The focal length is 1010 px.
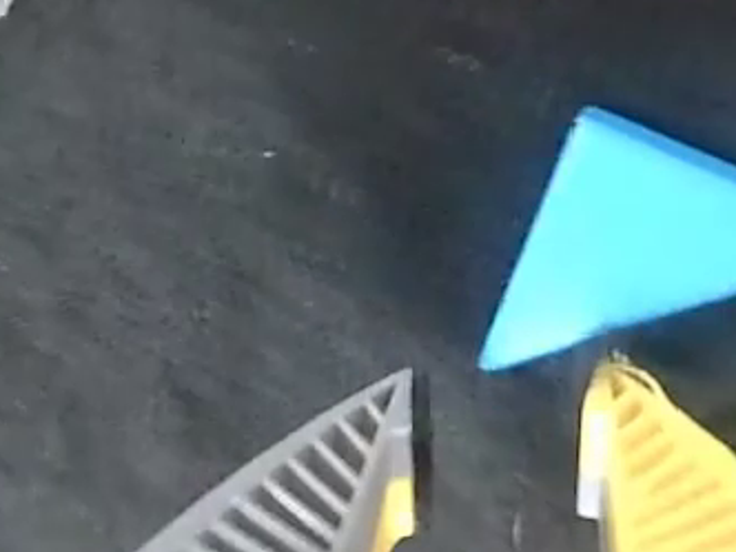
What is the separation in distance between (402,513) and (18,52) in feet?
0.249

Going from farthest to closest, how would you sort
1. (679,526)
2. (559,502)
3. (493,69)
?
(559,502), (493,69), (679,526)

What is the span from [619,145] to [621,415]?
3.2 cm

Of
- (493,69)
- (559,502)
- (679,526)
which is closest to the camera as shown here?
(679,526)

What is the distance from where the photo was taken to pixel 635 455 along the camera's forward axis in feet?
0.353

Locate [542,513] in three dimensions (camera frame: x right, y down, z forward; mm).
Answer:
(25, 34, 142)

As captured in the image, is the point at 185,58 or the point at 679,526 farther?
the point at 185,58

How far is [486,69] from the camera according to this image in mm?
119

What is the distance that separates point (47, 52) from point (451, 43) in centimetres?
5.2

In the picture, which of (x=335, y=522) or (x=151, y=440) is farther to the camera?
(x=151, y=440)

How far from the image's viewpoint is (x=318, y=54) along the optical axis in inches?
4.79

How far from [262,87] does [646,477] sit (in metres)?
0.064

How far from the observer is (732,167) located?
11.7 centimetres

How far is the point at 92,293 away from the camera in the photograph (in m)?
0.145

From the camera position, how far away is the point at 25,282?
147 mm

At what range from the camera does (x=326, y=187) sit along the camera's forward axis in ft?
0.424

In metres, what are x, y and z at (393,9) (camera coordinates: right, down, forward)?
(0.003, -0.031, 0.118)

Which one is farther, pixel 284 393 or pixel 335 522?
pixel 284 393

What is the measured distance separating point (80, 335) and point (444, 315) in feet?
0.173

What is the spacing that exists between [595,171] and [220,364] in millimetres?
59

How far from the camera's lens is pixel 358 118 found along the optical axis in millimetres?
124

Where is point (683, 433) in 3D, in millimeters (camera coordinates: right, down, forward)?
(35, 17, 109)

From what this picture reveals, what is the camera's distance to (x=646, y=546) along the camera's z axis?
0.095 m
